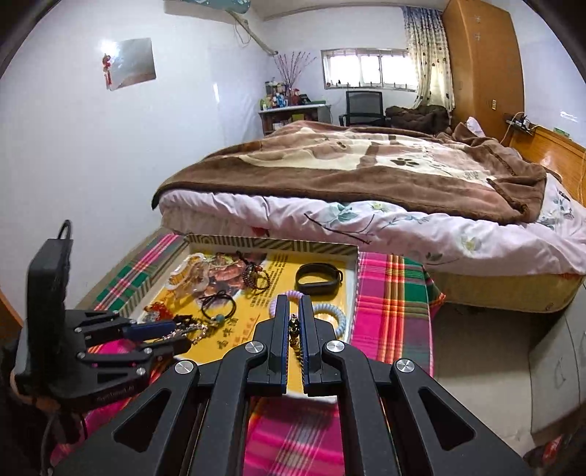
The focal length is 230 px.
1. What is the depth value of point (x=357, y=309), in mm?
about 278 millimeters
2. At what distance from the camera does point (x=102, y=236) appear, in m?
about 1.038 meters
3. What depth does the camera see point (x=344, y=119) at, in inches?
about 89.0 inches
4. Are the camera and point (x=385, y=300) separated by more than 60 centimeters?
no
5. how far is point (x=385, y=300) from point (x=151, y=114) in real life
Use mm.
about 1731 millimeters
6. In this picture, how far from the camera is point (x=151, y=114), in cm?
about 115.9 centimeters
